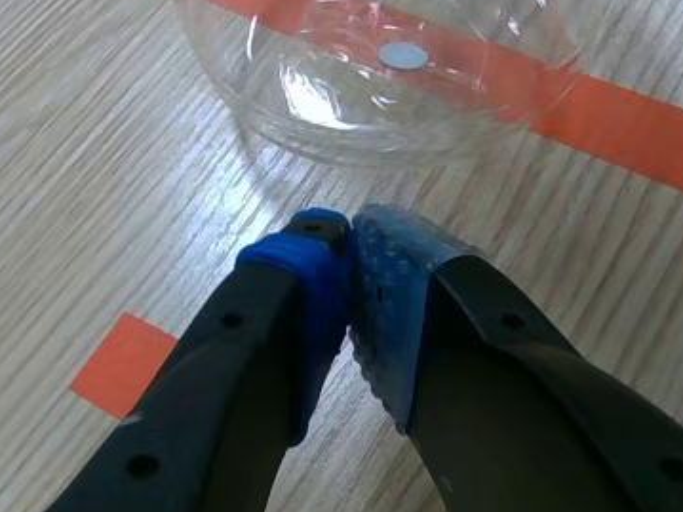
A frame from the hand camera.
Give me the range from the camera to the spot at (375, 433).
About 14.2cm.

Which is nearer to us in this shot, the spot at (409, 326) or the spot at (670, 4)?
The spot at (409, 326).

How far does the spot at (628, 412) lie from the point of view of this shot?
About 7.7cm.

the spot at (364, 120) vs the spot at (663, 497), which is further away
The spot at (364, 120).

